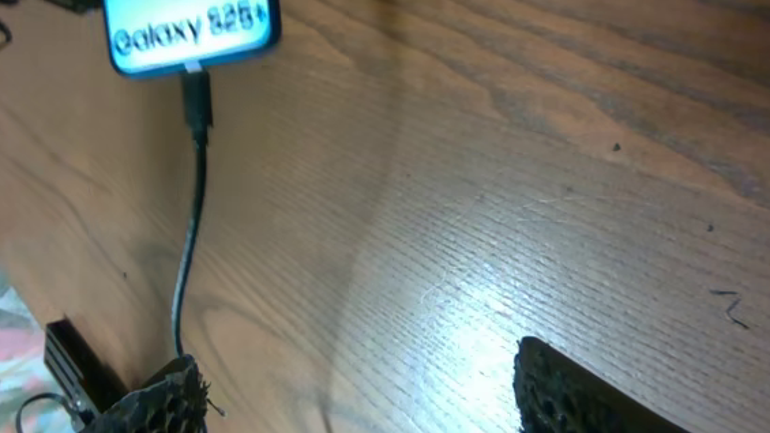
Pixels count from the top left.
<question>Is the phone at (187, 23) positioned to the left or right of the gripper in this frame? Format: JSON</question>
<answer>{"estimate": "left"}</answer>
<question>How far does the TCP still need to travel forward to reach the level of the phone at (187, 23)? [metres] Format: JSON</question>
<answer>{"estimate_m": 0.115}</answer>
